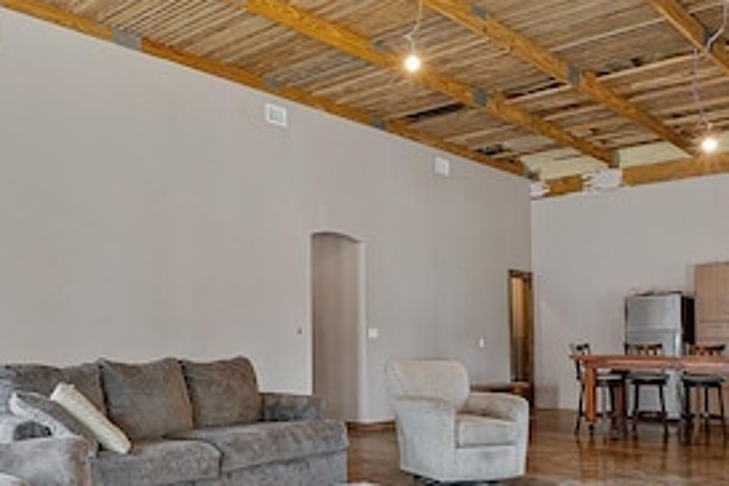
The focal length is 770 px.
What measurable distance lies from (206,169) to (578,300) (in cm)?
627

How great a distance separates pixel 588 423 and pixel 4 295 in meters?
5.90

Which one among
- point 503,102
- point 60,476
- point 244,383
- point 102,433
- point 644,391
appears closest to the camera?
point 60,476

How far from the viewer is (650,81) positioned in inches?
330

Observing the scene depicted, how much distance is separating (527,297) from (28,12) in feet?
27.4

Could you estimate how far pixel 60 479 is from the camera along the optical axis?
115 inches

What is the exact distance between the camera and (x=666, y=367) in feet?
25.2

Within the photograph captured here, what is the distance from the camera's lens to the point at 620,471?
236 inches

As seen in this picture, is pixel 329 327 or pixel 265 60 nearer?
pixel 265 60

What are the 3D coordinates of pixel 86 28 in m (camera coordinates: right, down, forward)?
(-2.22, -1.68, 6.14)

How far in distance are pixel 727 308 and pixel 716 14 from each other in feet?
14.0

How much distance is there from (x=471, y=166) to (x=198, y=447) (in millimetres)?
7104

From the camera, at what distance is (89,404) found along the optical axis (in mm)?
3995

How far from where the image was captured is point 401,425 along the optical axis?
5.65 metres

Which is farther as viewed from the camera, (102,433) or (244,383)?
(244,383)

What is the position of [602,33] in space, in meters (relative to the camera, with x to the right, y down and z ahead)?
(1.94, -1.70, 7.07)

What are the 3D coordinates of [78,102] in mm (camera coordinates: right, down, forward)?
(-2247, -1076, 5969)

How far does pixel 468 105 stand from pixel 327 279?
95.5 inches

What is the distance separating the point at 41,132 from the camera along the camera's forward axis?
5.67 m

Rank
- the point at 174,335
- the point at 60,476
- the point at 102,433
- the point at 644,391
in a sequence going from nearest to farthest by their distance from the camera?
1. the point at 60,476
2. the point at 102,433
3. the point at 174,335
4. the point at 644,391

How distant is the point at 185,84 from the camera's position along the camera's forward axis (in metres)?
6.88

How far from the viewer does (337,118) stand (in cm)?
856

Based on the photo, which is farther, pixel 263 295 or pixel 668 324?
pixel 668 324
